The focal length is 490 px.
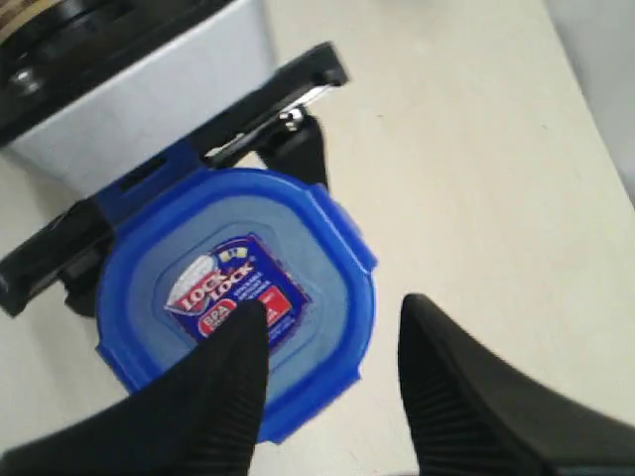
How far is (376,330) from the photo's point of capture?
35.4 cm

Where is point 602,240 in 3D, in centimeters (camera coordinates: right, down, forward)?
(25.3, 1.9, 43.6)

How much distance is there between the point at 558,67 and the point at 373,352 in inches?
12.51

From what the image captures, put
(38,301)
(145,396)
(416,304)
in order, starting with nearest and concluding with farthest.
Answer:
(145,396), (416,304), (38,301)

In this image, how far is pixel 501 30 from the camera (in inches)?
17.48

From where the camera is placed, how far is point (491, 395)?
0.072 m

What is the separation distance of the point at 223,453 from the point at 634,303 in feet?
1.524

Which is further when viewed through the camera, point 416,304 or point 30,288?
point 30,288

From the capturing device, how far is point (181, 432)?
0.061 m

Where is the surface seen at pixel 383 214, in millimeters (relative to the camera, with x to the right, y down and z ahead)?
(51, -3, 372)

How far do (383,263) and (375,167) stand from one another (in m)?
0.075

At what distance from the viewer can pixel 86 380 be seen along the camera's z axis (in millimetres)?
293

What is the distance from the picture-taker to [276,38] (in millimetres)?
371

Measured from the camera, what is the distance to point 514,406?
0.224 feet

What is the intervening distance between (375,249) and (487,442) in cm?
30.3

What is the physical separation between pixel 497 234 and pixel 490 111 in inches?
4.23

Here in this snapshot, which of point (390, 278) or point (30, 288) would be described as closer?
point (30, 288)

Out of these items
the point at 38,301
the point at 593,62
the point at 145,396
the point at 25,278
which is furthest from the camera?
the point at 593,62

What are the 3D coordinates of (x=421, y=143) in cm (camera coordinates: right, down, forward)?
(8.4, -6.1, 39.5)

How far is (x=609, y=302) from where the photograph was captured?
424 millimetres

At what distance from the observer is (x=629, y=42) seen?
415 millimetres

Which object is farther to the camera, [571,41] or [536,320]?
[571,41]
